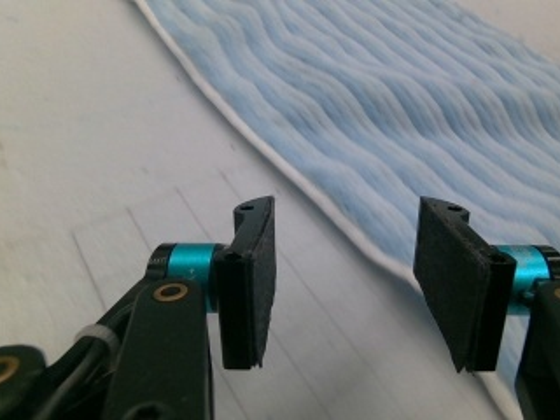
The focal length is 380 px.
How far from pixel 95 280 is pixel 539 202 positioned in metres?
0.201

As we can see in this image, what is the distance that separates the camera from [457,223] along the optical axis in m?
0.085

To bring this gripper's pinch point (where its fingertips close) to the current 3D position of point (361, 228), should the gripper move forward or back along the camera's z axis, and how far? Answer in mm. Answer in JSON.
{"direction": "forward", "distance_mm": 44}

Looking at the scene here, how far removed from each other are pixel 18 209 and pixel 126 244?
0.135 ft

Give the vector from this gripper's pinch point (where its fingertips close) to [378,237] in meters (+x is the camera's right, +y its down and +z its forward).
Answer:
(0.022, 0.004, 0.042)

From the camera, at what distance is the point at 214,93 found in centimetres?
19.9

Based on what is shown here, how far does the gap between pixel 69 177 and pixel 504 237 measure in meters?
0.185

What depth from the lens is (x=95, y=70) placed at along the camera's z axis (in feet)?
0.647

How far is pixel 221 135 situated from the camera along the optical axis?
180 mm

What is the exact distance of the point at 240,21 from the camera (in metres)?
0.251

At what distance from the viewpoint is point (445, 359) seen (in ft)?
0.413

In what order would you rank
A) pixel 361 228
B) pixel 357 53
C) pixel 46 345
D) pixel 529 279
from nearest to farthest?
1. pixel 529 279
2. pixel 46 345
3. pixel 361 228
4. pixel 357 53

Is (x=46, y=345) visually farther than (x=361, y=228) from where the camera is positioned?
No

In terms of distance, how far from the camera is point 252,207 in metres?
0.098

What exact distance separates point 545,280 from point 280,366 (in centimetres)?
7.9

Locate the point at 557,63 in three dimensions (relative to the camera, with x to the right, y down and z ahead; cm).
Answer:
(22.4, -11.8, 28.7)

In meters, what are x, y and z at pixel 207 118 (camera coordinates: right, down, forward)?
(-0.035, -0.044, 0.186)

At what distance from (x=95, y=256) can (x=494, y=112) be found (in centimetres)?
23.0

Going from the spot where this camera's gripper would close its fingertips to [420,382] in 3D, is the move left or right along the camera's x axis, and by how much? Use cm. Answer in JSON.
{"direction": "right", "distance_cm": 2.7}

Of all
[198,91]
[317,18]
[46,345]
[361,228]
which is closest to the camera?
[46,345]

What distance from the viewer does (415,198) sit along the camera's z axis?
17.1cm

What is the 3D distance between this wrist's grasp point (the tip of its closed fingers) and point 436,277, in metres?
0.032

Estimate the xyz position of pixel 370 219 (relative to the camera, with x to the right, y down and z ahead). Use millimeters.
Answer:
(39, 4, 160)

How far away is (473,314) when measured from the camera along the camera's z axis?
7.1 centimetres

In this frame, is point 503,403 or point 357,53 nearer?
point 503,403

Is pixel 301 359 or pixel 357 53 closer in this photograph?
pixel 301 359

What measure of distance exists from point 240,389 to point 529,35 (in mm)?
370
